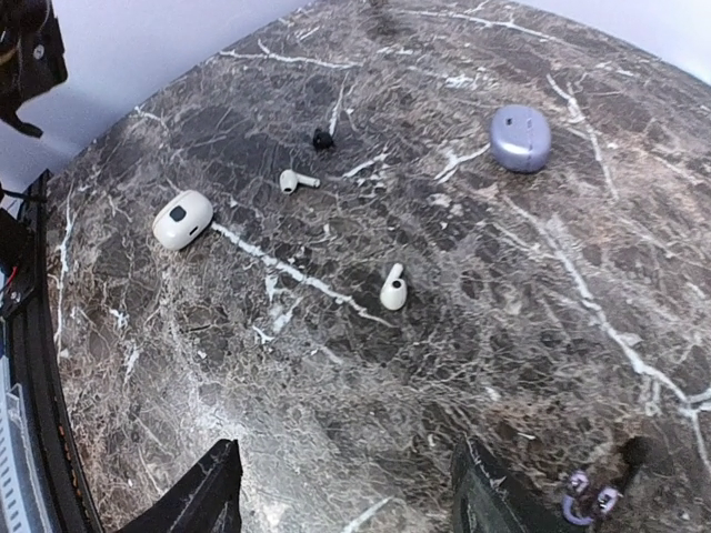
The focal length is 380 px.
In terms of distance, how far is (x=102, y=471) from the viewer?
204 millimetres

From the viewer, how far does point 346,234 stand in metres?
0.261

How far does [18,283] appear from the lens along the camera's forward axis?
331mm

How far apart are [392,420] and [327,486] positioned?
0.050m

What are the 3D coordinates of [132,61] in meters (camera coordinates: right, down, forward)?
(-0.342, -0.332, 0.487)

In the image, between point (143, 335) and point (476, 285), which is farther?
point (143, 335)

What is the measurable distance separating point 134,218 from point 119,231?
0.070ft

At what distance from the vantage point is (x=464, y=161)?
27.2 centimetres

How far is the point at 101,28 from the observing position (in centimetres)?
42.3

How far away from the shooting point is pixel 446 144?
0.938 ft

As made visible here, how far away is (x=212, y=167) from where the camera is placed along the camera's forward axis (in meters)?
0.346

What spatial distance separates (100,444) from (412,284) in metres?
0.248

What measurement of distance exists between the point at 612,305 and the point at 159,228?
329 millimetres

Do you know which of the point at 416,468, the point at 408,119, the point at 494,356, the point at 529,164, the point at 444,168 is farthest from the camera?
the point at 408,119

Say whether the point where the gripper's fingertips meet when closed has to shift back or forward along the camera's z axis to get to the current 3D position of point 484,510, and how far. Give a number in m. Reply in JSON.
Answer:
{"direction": "back", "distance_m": 0.024}

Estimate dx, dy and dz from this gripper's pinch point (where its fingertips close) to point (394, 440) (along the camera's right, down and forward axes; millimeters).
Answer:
(26, 37, 89)

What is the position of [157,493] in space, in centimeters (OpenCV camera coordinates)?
(-11.8, 14.2, 19.0)

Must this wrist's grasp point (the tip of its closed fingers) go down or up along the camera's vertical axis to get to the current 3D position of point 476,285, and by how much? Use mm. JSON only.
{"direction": "up", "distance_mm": 41}

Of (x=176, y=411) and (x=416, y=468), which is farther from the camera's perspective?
(x=176, y=411)

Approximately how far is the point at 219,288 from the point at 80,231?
9.27 inches

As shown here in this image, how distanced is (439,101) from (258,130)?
17.8cm

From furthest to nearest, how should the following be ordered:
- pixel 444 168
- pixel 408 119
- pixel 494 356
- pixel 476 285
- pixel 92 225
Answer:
pixel 92 225
pixel 408 119
pixel 444 168
pixel 476 285
pixel 494 356

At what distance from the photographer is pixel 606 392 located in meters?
0.164

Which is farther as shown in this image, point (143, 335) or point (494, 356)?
point (143, 335)

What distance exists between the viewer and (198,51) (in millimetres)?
547

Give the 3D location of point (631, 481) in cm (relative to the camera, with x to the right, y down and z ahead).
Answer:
(14.6, 10.9, 13.4)

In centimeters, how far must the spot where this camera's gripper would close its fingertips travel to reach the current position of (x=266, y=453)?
12.1
